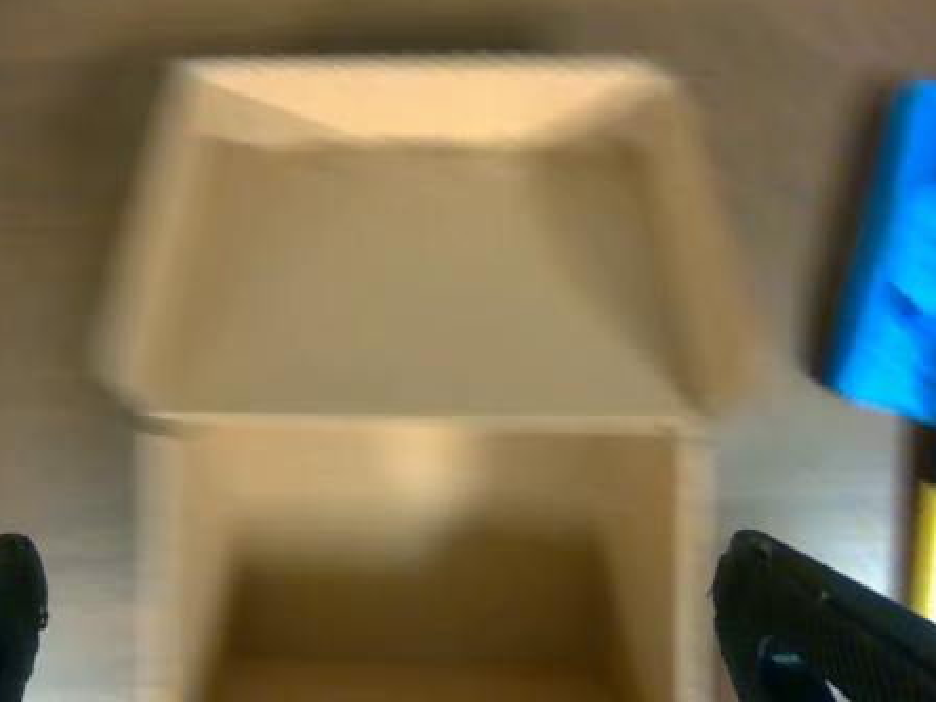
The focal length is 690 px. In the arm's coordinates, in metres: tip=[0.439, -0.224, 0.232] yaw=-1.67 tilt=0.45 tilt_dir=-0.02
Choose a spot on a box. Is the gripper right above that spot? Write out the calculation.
Box: pixel (423, 343)
Where the gripper would land: (400, 423)
Offset right in the picture ≈ 0.008 m
Offset up in the picture ≈ 0.026 m
Picture right, in the arm's axes = (cos(yaw), sin(yaw)) = (cos(-1.67), sin(-1.67)) = (-0.099, -0.995)
Picture up, in the arm's axes = (-sin(yaw), cos(yaw)) = (0.995, -0.099)
Move = offset right × picture right + offset up × picture up = 0.008 × (-0.099, -0.995) + 0.026 × (0.995, -0.099) = (0.025, -0.011) m
Target = tip + move = (0.439, -0.224) + (0.025, -0.011) = (0.464, -0.235) m
Distance to move = √(0.025² + (-0.011)²) = 0.027 m
Lined up (within 0.02 m)? 0.027 ≥ 0.02, so no
